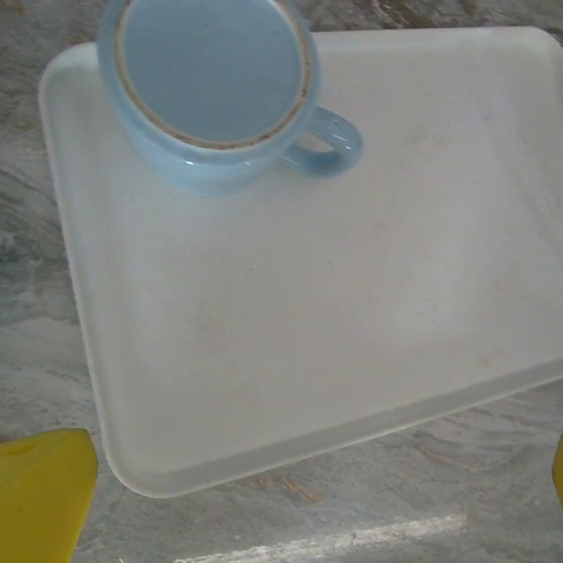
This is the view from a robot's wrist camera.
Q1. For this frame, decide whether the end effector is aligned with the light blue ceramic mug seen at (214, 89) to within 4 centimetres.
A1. no

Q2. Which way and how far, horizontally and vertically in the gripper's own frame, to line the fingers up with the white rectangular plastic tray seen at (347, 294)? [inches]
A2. You'd move 0.6 inches to the right and 2.8 inches down.

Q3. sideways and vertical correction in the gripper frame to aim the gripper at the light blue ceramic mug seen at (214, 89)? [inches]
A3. To center the light blue ceramic mug seen at (214, 89) on the tool axis, the gripper moves 2.0 inches to the left and 2.4 inches up.

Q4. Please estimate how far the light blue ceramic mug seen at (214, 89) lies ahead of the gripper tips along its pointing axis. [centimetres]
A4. That'd be 16.0 centimetres.

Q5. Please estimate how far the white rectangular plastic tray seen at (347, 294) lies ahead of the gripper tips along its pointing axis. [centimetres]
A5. Something like 20.9 centimetres.

